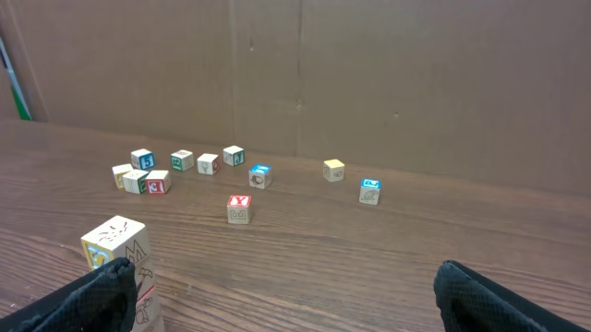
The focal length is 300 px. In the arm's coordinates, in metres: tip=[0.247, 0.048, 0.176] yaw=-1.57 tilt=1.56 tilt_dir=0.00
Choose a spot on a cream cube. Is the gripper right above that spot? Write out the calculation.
Cream cube: at (117, 239)
Going straight down, the gripper lands: below the picture
Offset right in the picture ≈ -0.122 m
Offset up in the picture ≈ 0.096 m
Picture right, in the arm's axes = (cos(yaw), sin(yaw)) = (cos(-1.57), sin(-1.57)) = (0.001, -1.000)
Picture up, in the arm's axes = (-sin(yaw), cos(yaw)) = (1.000, 0.001)
Move = offset right × picture right + offset up × picture up = -0.122 × (0.001, -1.000) + 0.096 × (1.000, 0.001) = (0.096, 0.122) m
New position = tip + move = (0.247, 0.048) + (0.096, 0.122) = (0.343, 0.170) m
Length of the move = √(0.096² + 0.122²) = 0.155 m
Lined up (within 0.02 m)? 0.155 ≥ 0.02, so no
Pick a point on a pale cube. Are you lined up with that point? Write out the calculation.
Pale cube: at (259, 173)
Going straight down, the gripper lands: below the picture
Offset right in the picture ≈ -0.052 m
Offset up in the picture ≈ 0.381 m
Picture right, in the arm's axes = (cos(yaw), sin(yaw)) = (cos(-1.57), sin(-1.57)) = (0.001, -1.000)
Picture up, in the arm's axes = (-sin(yaw), cos(yaw)) = (1.000, 0.001)
Move = offset right × picture right + offset up × picture up = -0.052 × (0.001, -1.000) + 0.381 × (1.000, 0.001) = (0.381, 0.052) m
New position = tip + move = (0.247, 0.048) + (0.381, 0.052) = (0.628, 0.100) m
Length of the move = √(0.381² + 0.052²) = 0.385 m
Lined up (within 0.02 m)? 0.385 ≥ 0.02, so no
